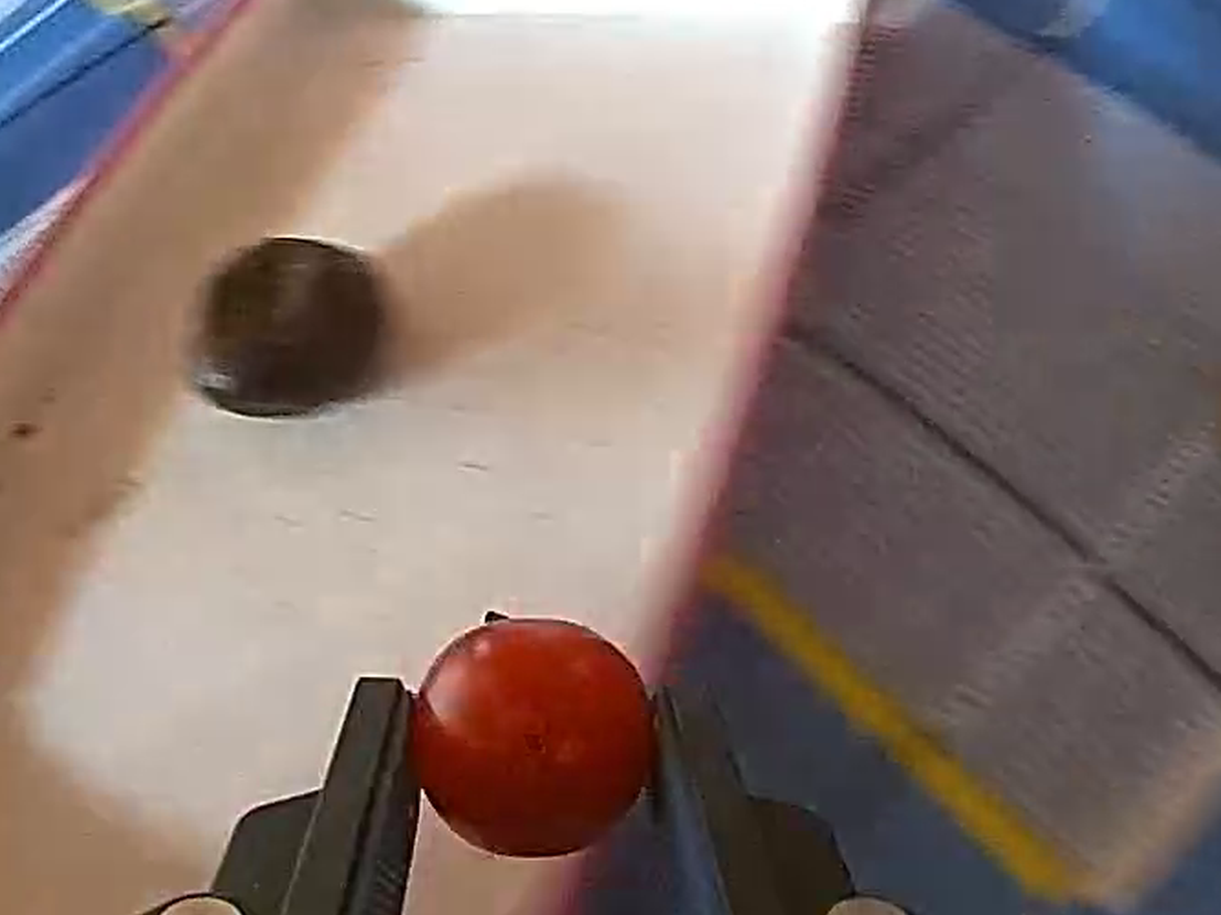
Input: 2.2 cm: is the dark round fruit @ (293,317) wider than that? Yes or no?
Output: Yes.
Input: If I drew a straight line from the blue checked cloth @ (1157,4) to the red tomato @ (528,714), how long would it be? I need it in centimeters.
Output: approx 26.2 cm
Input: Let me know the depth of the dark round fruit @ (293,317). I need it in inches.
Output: It's 9.1 in away.
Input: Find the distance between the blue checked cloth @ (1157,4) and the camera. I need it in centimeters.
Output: Around 25.3 cm.
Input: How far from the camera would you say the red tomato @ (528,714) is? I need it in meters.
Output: Looks like 0.108 m.
